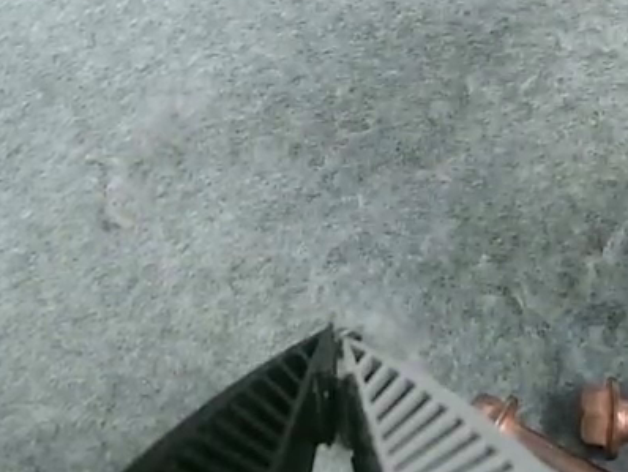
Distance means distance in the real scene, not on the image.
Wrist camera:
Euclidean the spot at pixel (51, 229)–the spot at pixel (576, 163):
200 mm
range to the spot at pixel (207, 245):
259 mm
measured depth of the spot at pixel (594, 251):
210 mm
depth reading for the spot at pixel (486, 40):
288 mm
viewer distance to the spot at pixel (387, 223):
241 mm
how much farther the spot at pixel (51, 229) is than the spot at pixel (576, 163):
57 mm
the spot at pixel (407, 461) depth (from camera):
95 mm
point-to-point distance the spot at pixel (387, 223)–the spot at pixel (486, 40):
101 mm
